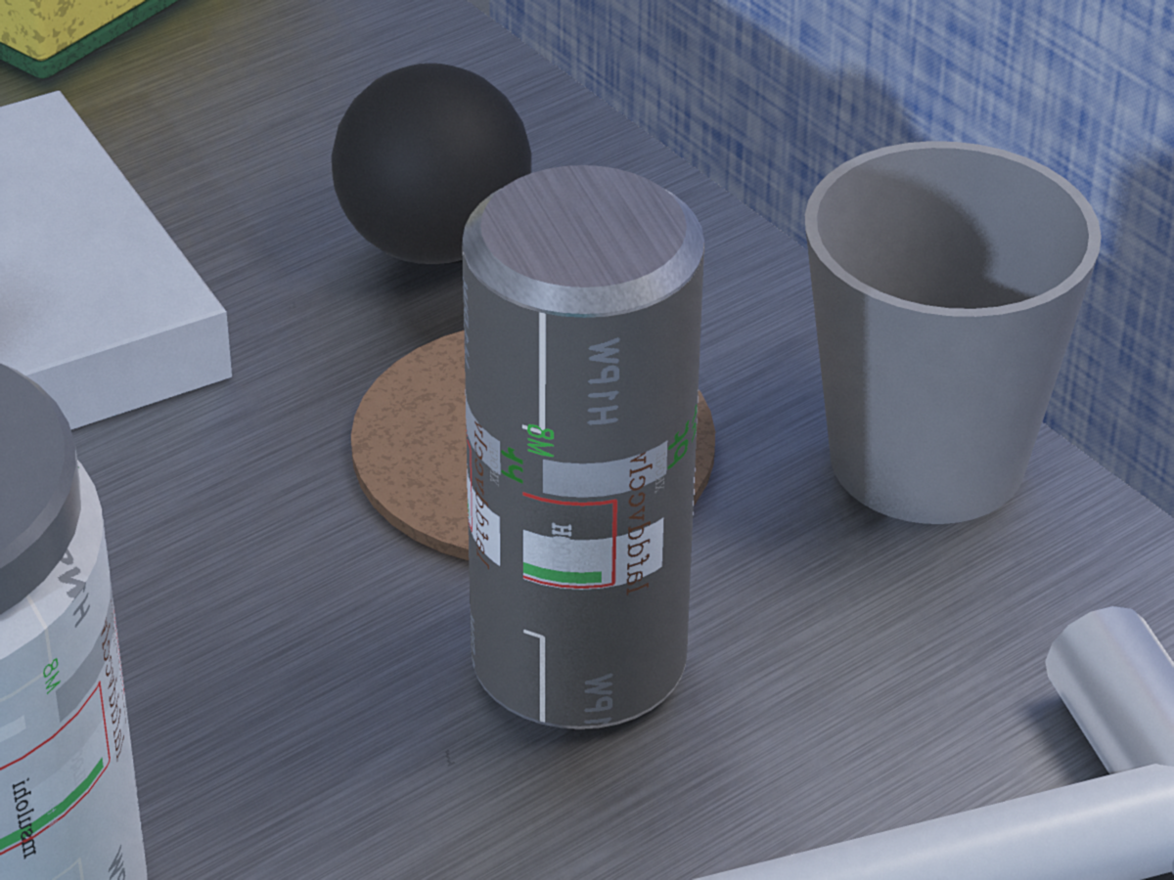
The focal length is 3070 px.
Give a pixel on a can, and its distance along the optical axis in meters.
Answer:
[581, 441], 0.676 meters

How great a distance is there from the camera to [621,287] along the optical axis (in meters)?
0.655

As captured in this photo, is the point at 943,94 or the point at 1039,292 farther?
the point at 943,94

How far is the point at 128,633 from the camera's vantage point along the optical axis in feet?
2.508

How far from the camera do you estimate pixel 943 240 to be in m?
0.808

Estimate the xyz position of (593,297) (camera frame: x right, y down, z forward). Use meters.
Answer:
(0.001, -0.030, 0.654)

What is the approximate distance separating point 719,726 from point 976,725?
0.062m

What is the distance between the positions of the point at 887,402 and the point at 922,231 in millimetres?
60

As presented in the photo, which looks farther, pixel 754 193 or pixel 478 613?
pixel 754 193

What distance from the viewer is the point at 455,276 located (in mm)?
877

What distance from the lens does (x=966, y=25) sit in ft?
3.534

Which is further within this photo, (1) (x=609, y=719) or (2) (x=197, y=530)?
(2) (x=197, y=530)

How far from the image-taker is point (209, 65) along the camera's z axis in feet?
3.146

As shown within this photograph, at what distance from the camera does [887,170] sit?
0.794 m

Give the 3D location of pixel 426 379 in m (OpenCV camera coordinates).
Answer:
(-0.044, -0.016, 0.835)

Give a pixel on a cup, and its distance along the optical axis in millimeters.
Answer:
(932, 372), 755 millimeters

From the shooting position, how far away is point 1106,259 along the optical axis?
106.6cm

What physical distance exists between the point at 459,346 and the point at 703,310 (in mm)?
72

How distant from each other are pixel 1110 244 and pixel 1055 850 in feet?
1.370
